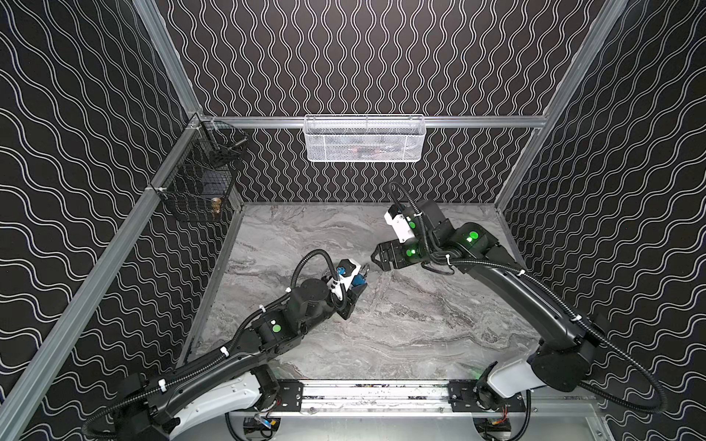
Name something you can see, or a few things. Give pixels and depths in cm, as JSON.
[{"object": "aluminium base rail", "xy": [320, 398], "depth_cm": 76.7}, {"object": "black wire basket", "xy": [194, 187], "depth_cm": 94.2}, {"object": "white mesh basket", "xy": [404, 144], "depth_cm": 88.3}]
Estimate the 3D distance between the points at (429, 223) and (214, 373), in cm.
45.6
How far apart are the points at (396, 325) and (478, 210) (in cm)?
65.9
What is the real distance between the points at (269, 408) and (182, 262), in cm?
50.8
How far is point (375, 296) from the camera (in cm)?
94.9
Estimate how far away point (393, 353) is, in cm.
83.4
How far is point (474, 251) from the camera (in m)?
0.466
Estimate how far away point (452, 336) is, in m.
0.865
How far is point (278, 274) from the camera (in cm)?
100.4
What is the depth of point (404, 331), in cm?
87.6
